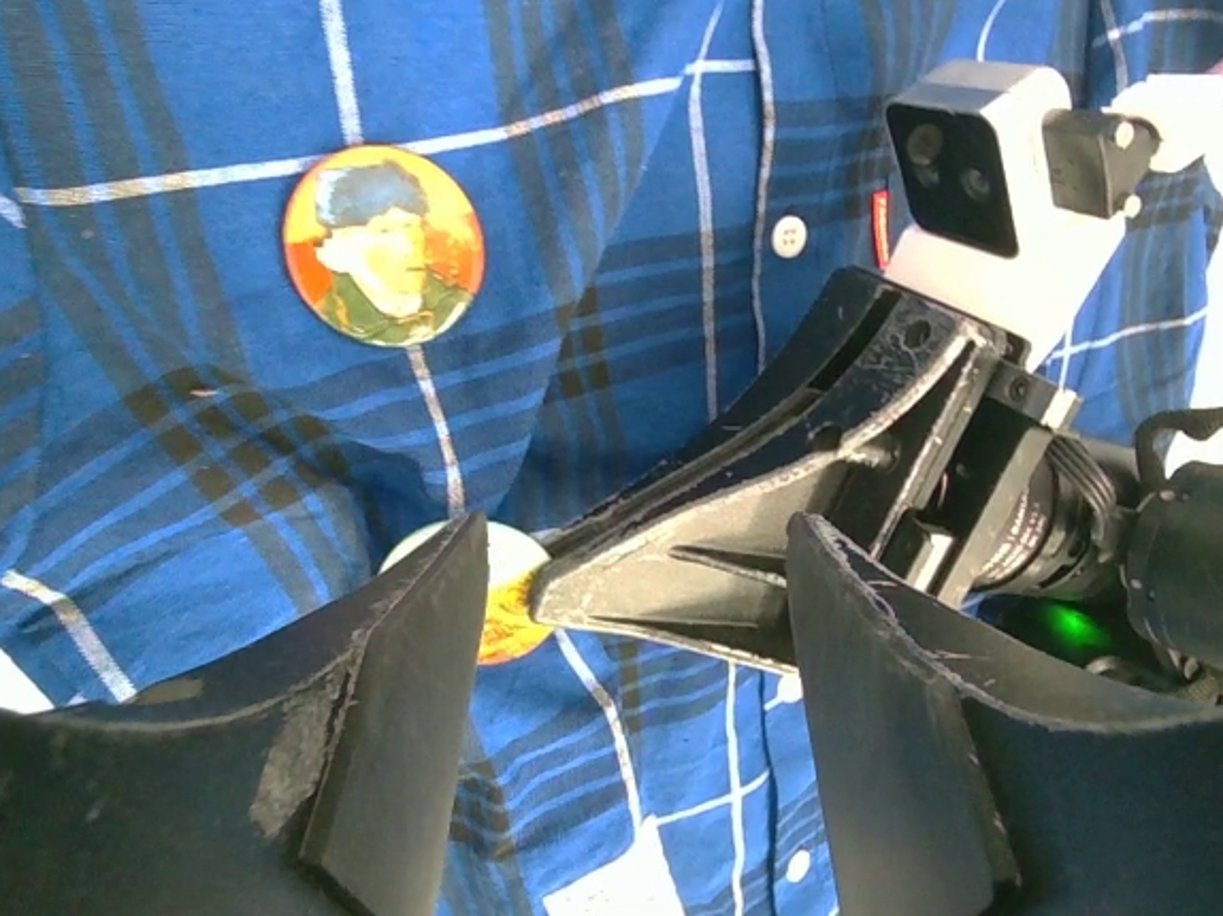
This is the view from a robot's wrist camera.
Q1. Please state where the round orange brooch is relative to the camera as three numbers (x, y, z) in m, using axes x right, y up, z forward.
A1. (-0.030, -0.043, 0.194)

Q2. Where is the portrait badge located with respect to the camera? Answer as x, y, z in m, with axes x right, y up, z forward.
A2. (-0.056, 0.041, 0.180)

